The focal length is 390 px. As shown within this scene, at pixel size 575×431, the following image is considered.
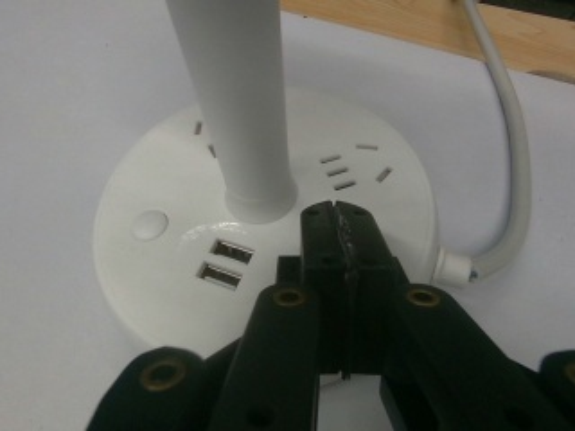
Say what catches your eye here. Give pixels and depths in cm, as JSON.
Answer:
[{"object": "round button", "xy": [148, 223], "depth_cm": 13.1}]

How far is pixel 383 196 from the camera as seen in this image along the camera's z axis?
0.13 metres

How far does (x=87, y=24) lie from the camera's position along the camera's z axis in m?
0.26

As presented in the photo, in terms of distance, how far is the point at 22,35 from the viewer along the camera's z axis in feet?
0.83

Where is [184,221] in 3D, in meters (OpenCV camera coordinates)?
(-0.034, 0.002, 0.130)

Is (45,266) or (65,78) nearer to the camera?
(45,266)

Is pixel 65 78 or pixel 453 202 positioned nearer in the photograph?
pixel 453 202

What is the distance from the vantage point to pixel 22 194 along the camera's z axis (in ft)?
0.59

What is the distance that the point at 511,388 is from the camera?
51 mm

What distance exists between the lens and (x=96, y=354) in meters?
0.14

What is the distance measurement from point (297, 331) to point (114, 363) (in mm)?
100

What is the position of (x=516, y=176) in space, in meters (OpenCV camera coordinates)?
(0.097, -0.016, 0.163)

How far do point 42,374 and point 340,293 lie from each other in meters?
0.12

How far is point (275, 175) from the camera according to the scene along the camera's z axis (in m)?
0.12

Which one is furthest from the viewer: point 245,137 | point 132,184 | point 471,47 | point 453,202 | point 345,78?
point 471,47

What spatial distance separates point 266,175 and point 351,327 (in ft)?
0.17

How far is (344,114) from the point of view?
0.502ft

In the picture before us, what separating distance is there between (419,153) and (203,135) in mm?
97
